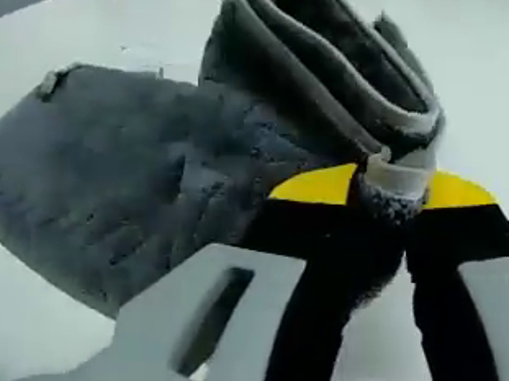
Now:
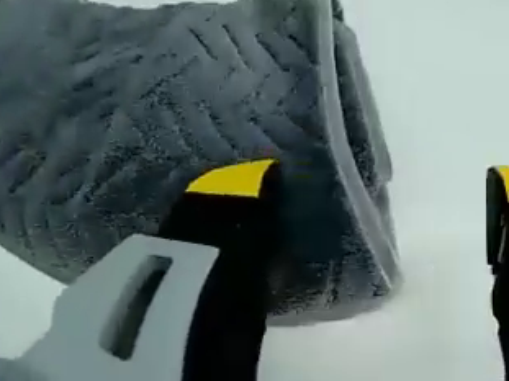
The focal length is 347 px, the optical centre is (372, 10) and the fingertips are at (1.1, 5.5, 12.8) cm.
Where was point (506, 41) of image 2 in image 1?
out of view
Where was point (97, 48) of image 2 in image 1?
[185, 128]
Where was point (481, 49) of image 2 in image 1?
out of view
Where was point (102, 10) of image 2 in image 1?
[182, 89]
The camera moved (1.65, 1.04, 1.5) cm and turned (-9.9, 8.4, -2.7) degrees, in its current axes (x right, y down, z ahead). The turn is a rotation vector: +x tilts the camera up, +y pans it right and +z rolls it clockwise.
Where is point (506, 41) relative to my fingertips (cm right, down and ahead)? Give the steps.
In image 1: out of view, so can't triangulate
Estimated depth ≈ 32.1 cm
Right of the camera ≈ 13.1 cm
Down from the camera ≈ 3.0 cm
Offset = (right, down, depth) - fingertips = (13.1, 3.0, 32.1) - (1.1, 5.5, 12.8) = (12.0, -2.5, 19.3) cm
Between the fingers? no
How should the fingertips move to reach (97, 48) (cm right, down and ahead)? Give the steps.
In image 1: (185, 128)
Lens distortion: too large to triangulate
Estimated depth ≈ 16.7 cm
Right of the camera ≈ -17.4 cm
Down from the camera ≈ 2.4 cm
Offset = (right, down, depth) - fingertips = (-17.4, 2.4, 16.7) - (1.1, 5.5, 12.8) = (-18.5, -3.1, 3.9) cm
Between the fingers? no
